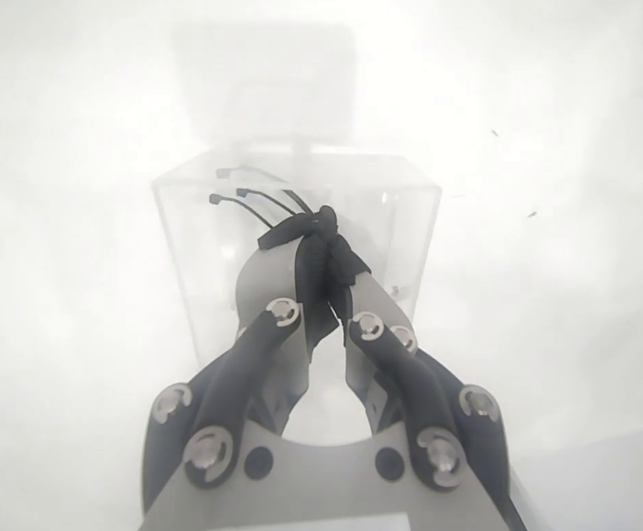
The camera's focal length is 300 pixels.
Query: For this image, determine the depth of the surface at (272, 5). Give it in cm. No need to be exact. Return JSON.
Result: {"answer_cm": 10}
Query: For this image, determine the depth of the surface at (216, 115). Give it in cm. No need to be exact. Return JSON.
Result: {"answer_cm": 12}
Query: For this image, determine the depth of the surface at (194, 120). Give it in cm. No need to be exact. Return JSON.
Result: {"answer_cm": 13}
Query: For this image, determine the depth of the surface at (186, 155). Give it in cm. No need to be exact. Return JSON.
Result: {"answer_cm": 13}
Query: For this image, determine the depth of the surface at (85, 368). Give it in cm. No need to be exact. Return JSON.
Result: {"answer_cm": 20}
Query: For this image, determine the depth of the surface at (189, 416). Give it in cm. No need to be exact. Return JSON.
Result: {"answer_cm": 8}
